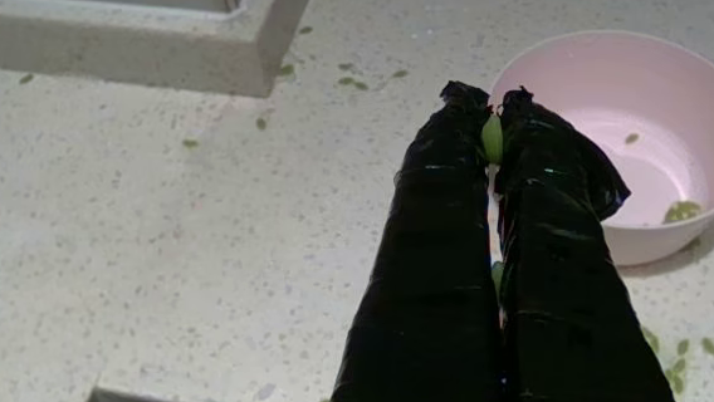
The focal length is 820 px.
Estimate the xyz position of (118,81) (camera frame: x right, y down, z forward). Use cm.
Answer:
(-13.1, -6.7, 46.3)

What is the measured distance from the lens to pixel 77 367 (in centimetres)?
36.0

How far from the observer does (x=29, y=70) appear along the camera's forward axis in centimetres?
47.5

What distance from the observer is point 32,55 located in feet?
1.528

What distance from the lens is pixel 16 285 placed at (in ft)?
1.278

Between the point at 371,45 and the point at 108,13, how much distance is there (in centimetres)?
14.4

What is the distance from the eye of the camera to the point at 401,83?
451mm

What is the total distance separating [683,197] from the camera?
38.5 centimetres

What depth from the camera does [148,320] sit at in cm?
37.0

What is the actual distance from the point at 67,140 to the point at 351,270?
0.177 m

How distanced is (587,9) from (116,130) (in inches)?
11.10

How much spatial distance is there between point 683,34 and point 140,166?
0.314 metres

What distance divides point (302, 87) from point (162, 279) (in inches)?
5.35

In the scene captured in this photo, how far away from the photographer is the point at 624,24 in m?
0.472

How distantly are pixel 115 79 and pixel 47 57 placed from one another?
0.040 meters

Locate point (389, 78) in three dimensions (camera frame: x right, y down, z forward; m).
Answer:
(0.019, -0.068, 0.454)

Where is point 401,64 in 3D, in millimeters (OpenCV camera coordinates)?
(27, -77, 460)

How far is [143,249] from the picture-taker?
0.395 m
